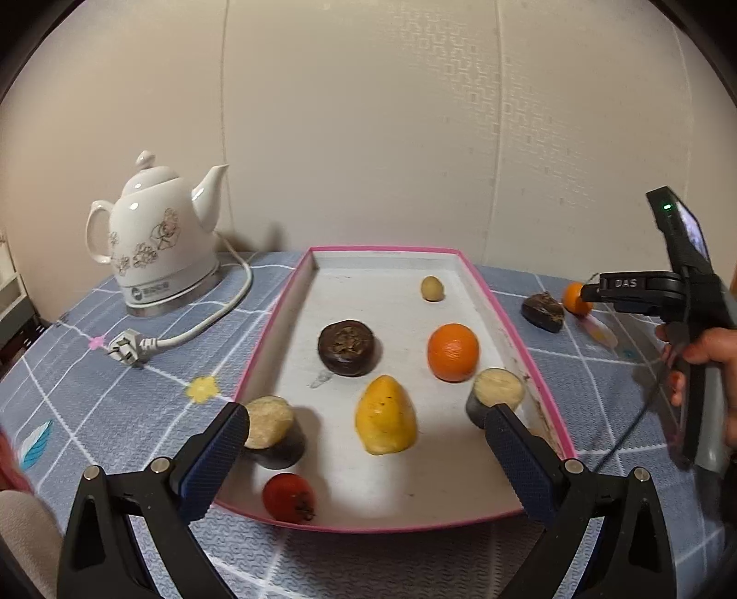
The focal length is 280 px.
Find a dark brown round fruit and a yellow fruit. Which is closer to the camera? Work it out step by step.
Dark brown round fruit: pixel (347, 348), depth ~ 19.2 cm
Yellow fruit: pixel (386, 422), depth ~ 14.0 cm
Depths: 14.0 < 19.2
Answer: yellow fruit
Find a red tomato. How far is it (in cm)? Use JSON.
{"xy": [288, 498], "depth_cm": 10.3}
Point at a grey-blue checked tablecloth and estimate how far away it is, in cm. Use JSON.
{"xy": [138, 406], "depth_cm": 16.2}
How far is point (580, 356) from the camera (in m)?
0.21
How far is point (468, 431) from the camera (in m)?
0.16
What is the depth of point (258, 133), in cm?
31.5
